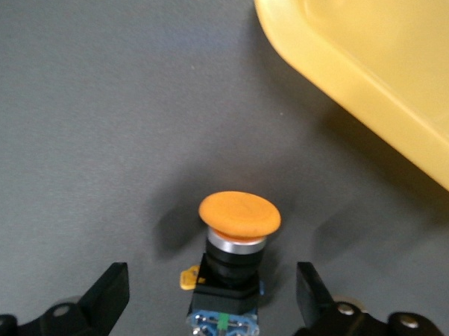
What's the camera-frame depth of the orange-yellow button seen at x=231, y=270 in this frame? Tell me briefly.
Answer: About 13 centimetres from the camera.
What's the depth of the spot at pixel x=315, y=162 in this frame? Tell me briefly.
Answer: About 15 centimetres from the camera.
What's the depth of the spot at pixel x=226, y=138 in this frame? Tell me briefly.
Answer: About 15 centimetres from the camera.
